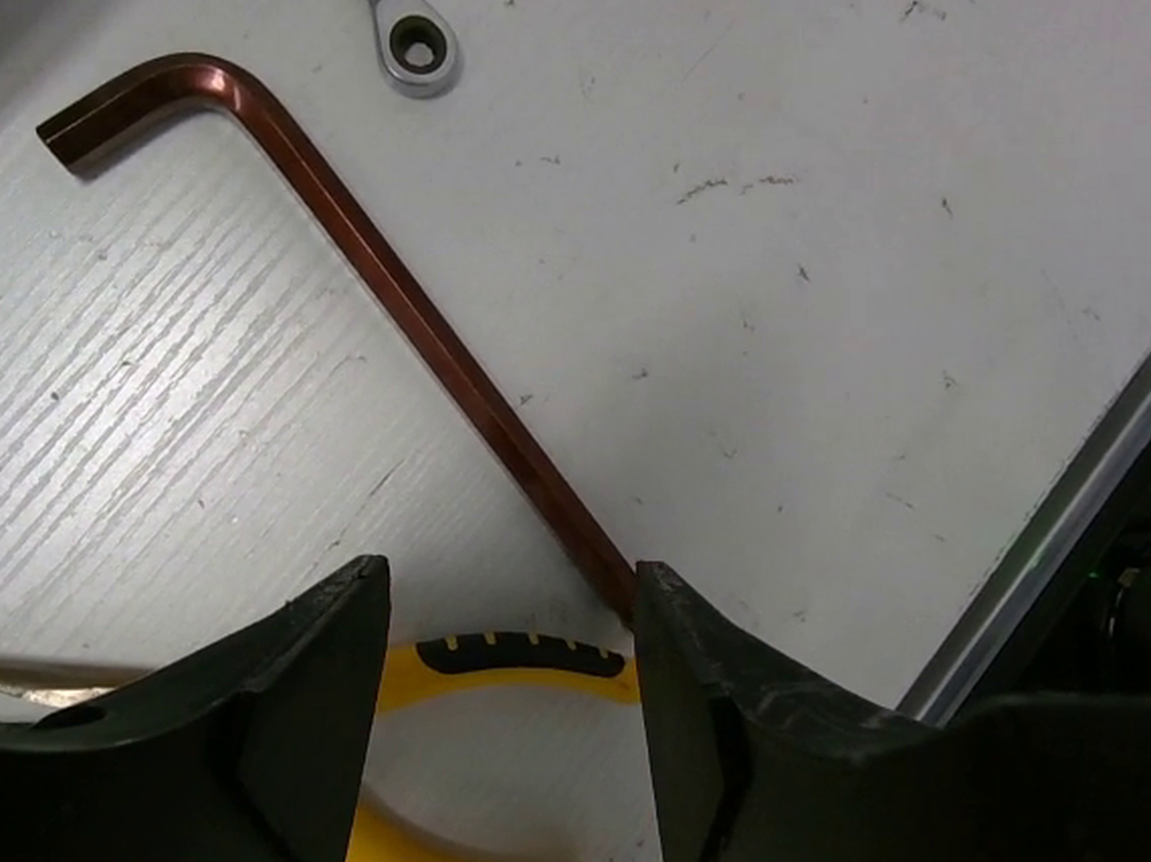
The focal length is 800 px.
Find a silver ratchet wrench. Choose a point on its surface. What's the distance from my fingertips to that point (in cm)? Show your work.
Where the fingertips would meet: at (507, 577), depth ≈ 14.9 cm
Silver ratchet wrench: at (419, 47), depth ≈ 19.0 cm
Ahead = object depth - fingertip depth = 19.0 - 14.9 = 4.1 cm
Right of the fingertips ≈ -2.3 cm
Down from the fingertips ≈ -12.3 cm
Straight-line distance = sqrt(ahead^2 + right^2 + down^2) = sqrt(4.1^2 + (-2.3)^2 + (-12.3)^2) = 13.2 cm
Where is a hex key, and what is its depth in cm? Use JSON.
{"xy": [180, 81], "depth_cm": 17.4}
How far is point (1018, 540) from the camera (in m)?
0.239
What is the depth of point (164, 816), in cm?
6.2
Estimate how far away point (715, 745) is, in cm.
7.8
